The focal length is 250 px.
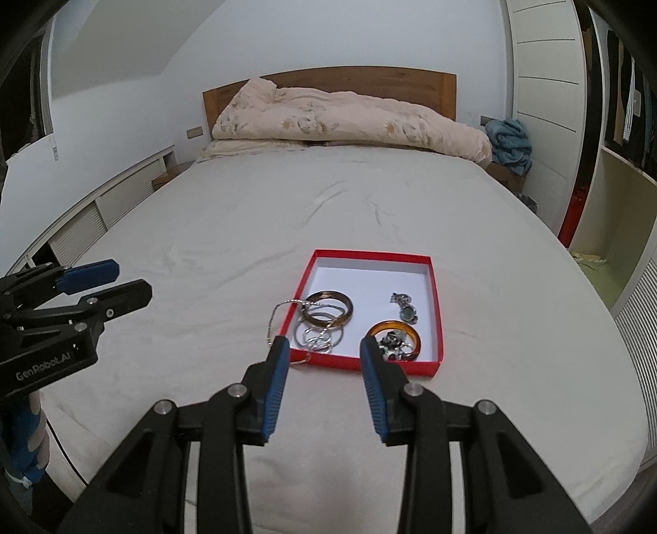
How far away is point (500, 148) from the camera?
3.963ft

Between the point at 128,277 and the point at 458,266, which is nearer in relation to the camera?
the point at 458,266

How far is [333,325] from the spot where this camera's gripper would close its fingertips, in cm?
22.3

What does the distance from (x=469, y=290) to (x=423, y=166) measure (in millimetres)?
765

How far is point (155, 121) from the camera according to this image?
1422 mm

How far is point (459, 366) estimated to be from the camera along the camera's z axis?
29.1 cm

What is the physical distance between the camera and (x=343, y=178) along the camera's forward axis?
2.774 ft

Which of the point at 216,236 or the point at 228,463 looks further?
the point at 216,236

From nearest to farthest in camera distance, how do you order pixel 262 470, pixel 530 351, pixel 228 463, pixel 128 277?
pixel 228 463 < pixel 262 470 < pixel 530 351 < pixel 128 277

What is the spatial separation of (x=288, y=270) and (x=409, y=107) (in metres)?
1.388

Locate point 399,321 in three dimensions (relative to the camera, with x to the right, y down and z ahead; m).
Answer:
(0.108, 0.065, 0.358)

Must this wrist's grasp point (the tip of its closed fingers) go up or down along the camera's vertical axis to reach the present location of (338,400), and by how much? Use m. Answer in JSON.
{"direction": "down", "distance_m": 0.111}

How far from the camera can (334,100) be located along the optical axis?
4.193 ft

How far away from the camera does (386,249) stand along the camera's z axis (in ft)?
1.651

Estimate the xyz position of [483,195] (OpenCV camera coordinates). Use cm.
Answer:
(55.5, -28.8, 73.4)

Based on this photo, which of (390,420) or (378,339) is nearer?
(390,420)

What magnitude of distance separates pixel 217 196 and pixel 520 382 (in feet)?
3.194

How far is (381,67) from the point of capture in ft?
3.999

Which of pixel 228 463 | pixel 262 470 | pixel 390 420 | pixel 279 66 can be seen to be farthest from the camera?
pixel 279 66

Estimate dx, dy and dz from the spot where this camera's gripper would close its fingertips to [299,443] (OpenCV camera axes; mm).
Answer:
(-30, 149, 108)

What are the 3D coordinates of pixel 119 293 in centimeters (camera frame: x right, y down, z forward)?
(-12.3, 1.0, 11.3)

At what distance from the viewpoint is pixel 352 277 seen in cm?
43.6

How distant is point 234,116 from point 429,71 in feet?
4.347

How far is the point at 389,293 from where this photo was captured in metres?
0.401

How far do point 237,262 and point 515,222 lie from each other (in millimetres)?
765

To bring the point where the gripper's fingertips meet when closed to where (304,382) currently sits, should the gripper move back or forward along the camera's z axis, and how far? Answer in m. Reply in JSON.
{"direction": "forward", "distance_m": 0.169}

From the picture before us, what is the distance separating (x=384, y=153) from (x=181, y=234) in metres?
0.989
